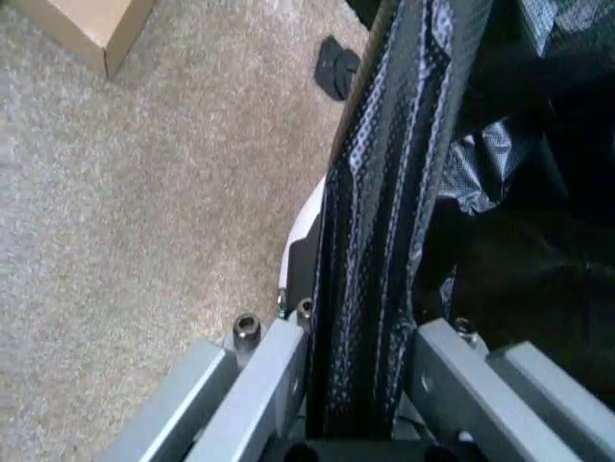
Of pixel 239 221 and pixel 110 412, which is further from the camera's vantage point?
pixel 239 221

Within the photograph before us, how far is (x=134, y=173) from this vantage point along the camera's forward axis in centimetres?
30.2

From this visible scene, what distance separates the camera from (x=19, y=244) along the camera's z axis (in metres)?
0.257

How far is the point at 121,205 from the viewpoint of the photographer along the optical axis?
29.6 cm

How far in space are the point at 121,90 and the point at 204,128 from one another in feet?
0.263

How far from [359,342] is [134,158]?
298 millimetres

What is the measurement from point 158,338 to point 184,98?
7.34 inches

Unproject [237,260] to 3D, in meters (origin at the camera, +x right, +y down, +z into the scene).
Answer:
(-0.077, 0.022, 0.353)

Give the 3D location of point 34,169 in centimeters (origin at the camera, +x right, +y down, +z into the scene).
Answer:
(-23.2, -4.2, 26.3)

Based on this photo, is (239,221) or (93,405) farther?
(239,221)

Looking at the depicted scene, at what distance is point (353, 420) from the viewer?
0.085m

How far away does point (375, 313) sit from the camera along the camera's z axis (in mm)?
78

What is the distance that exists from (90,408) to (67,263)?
0.325 feet

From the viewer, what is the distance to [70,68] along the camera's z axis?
278 mm

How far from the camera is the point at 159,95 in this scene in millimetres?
315

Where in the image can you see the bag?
[377,212]

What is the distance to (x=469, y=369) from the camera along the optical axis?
0.071 meters
